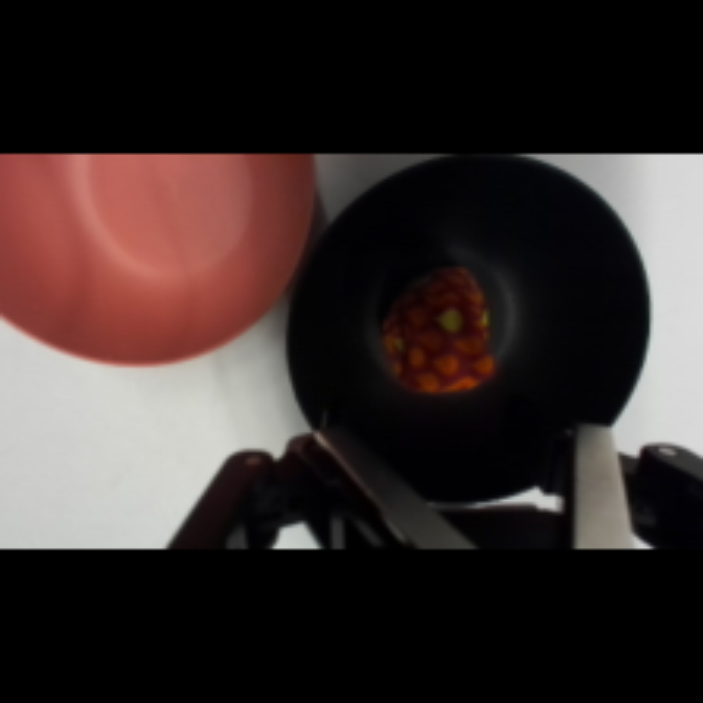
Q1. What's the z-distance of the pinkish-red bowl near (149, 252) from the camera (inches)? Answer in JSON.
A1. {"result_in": 8.9}

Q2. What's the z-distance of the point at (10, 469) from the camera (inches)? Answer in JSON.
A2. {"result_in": 10.5}

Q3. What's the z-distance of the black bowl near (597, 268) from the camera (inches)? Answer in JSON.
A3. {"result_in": 7.4}

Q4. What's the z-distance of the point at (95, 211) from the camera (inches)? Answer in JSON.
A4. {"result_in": 8.7}

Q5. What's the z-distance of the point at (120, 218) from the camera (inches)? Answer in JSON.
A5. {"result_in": 8.7}

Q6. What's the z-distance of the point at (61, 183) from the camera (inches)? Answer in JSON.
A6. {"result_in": 8.3}

